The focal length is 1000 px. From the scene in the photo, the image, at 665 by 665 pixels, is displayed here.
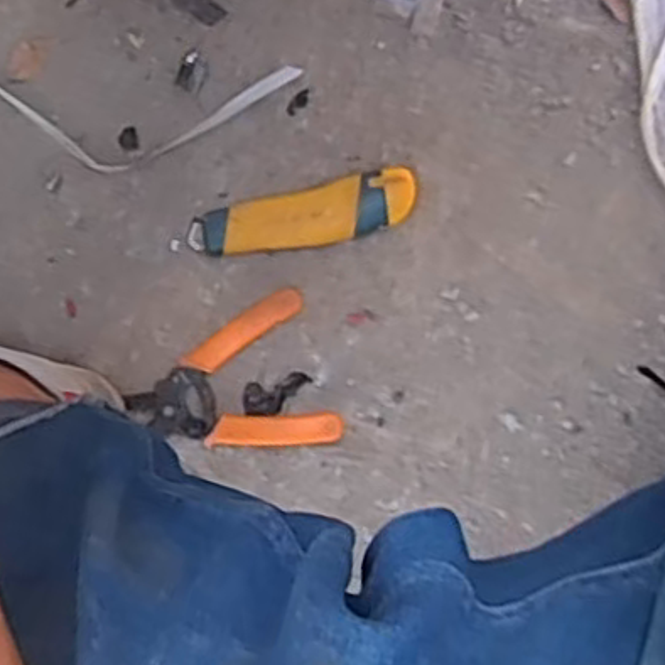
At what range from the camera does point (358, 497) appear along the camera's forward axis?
2.257 ft

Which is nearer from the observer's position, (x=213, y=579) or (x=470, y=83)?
(x=213, y=579)

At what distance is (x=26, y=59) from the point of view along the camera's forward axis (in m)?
0.69

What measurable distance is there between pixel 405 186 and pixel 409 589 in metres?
0.41

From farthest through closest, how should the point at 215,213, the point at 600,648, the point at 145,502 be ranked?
1. the point at 215,213
2. the point at 145,502
3. the point at 600,648

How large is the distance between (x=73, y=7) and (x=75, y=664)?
50.4 cm

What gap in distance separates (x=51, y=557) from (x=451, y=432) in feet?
1.12

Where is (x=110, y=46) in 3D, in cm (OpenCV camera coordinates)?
(-15.7, -20.3, 69.2)

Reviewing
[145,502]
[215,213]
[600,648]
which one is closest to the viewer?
[600,648]

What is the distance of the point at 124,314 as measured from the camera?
687 millimetres

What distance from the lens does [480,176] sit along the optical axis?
69.7 centimetres

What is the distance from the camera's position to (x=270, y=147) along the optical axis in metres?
0.69

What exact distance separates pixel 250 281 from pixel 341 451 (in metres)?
0.13

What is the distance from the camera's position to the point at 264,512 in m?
0.41

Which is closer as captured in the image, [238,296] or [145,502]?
[145,502]

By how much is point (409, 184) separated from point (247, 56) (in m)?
0.15

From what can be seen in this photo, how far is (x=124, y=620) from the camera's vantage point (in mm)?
355

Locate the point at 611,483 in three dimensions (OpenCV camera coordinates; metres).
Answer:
(0.184, 0.099, 0.685)

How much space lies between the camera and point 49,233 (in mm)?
686

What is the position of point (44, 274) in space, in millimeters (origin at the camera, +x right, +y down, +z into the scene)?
(-199, -40, 685)

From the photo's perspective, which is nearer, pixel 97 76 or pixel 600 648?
pixel 600 648

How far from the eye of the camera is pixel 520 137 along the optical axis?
69.9 centimetres

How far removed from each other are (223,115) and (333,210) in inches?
4.14
